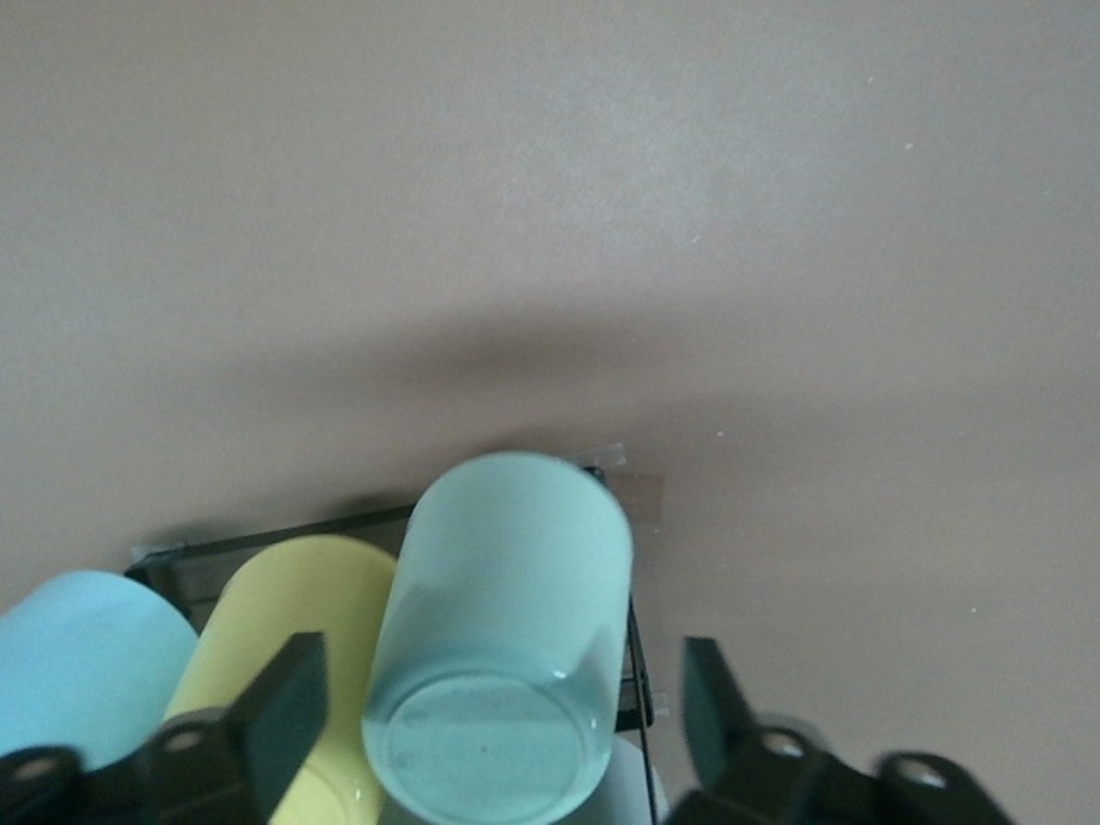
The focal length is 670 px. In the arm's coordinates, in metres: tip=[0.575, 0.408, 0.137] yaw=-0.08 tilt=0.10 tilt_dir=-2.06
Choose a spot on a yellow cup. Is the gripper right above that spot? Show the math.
Yellow cup: pixel (318, 583)
Where the gripper would land: (510, 657)
Gap right in the image ≈ -0.059 m
Gap up in the image ≈ 0.005 m
Image right, in the arm's axes = (cos(yaw), sin(yaw)) = (cos(-0.08), sin(-0.08)) = (0.997, -0.080)
Image up, in the arm's axes = (-sin(yaw), cos(yaw)) = (0.080, 0.997)
Move = gap right × image right + gap up × image up = -0.059 × (0.997, -0.080) + 0.005 × (0.080, 0.997) = (-0.058, 0.010) m
New position = tip + move = (0.575, 0.408) + (-0.058, 0.010) = (0.517, 0.418) m
Distance to move = √((-0.058)² + 0.010²) = 0.059 m
Lined up (within 0.02 m)? 0.059 ≥ 0.02, so no
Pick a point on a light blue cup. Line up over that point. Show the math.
Light blue cup: pixel (499, 660)
Where the gripper would land: (510, 657)
Gap right in the image ≈ -0.001 m
Gap up in the image ≈ 0.010 m
Image right, in the arm's axes = (cos(yaw), sin(yaw)) = (cos(-0.08), sin(-0.08)) = (0.997, -0.080)
Image up, in the arm's axes = (-sin(yaw), cos(yaw)) = (0.080, 0.997)
Move = gap right × image right + gap up × image up = -0.001 × (0.997, -0.080) + 0.010 × (0.080, 0.997) = (0.000, 0.010) m
New position = tip + move = (0.575, 0.408) + (0.000, 0.010) = (0.575, 0.418) m
Distance to move = √(0.000² + 0.010²) = 0.010 m
Lined up already (within 0.02 m)? 0.010 < 0.02, so yes
